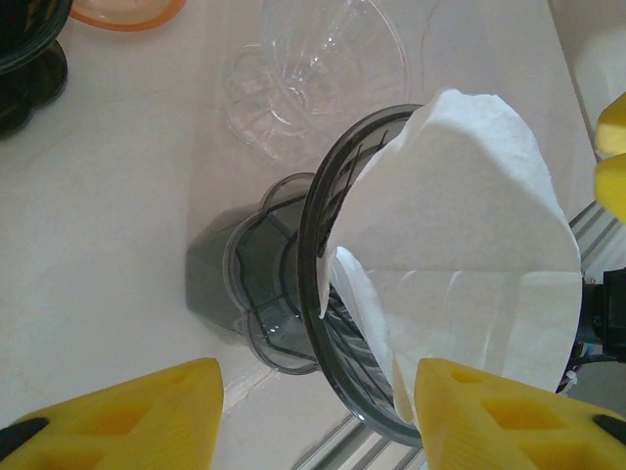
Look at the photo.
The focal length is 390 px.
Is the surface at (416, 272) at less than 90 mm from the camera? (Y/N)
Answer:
N
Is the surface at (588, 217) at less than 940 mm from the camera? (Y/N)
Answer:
Y
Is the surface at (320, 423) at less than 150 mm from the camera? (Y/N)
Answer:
N
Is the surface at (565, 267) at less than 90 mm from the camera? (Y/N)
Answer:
N
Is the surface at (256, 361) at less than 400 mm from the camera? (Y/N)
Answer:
Y
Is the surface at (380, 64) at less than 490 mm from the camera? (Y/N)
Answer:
Y
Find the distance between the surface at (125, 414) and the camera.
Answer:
72 mm
